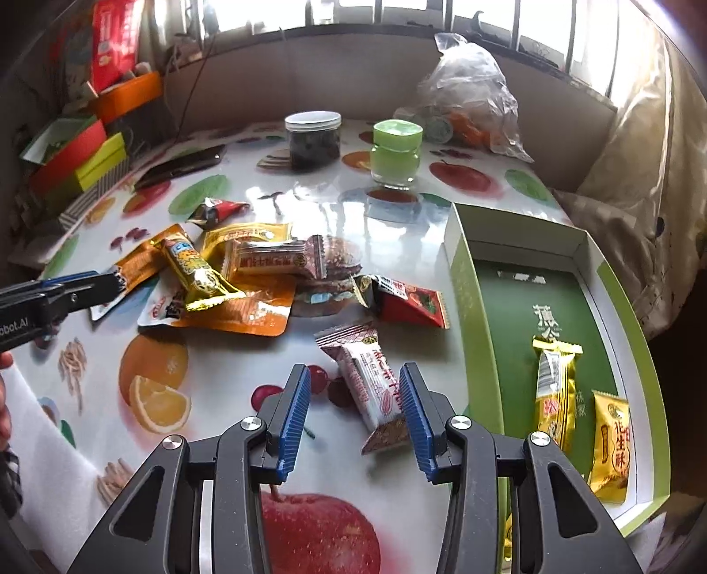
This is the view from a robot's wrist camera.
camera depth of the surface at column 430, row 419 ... 7.9 cm.
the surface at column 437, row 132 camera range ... 37.3 cm.
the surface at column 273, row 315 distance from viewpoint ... 16.4 cm.
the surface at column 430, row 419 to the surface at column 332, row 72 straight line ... 60.3 cm.
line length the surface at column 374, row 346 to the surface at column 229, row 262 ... 12.0 cm.
